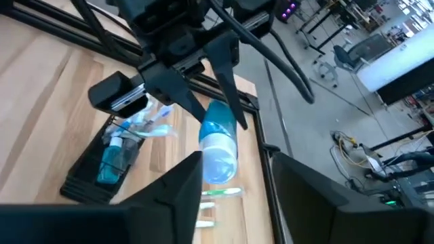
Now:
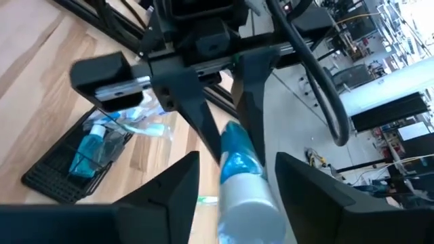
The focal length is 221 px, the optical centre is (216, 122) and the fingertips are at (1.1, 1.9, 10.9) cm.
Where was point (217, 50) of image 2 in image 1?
[187, 48]
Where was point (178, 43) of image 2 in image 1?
[157, 52]
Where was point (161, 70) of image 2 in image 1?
[150, 76]
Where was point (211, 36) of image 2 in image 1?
[178, 40]
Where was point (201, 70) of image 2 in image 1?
[182, 66]
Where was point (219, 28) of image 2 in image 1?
[182, 32]
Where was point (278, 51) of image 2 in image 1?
[233, 34]
